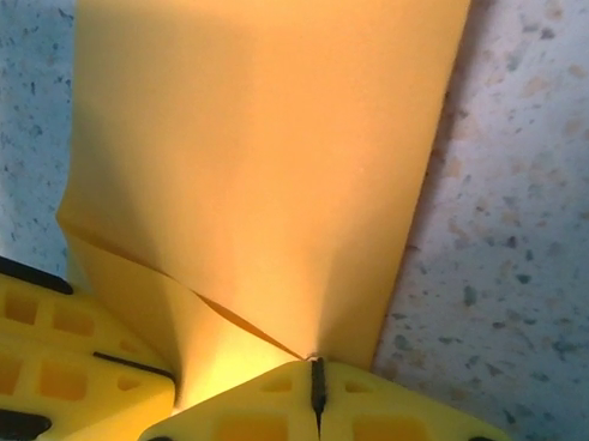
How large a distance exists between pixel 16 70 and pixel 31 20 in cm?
1.7

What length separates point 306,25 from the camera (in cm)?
8.0

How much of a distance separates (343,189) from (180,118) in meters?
0.043

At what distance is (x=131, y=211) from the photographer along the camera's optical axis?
12.0 centimetres

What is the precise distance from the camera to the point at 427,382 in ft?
0.271

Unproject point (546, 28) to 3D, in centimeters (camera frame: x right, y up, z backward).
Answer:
(3.4, 2.6, -6.2)

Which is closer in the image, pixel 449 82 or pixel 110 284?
pixel 449 82

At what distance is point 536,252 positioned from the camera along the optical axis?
2.67 inches

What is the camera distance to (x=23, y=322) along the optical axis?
114 mm

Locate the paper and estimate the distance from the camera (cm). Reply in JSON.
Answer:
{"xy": [276, 137], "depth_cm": 8.9}

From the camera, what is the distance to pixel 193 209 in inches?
4.22

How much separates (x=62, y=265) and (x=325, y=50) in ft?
0.356

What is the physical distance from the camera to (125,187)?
119 millimetres

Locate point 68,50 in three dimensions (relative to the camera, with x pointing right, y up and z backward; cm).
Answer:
(-5.8, 4.4, -12.2)

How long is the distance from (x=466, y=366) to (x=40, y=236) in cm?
13.1

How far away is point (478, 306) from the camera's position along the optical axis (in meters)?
0.075

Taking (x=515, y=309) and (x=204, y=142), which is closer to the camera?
(x=515, y=309)
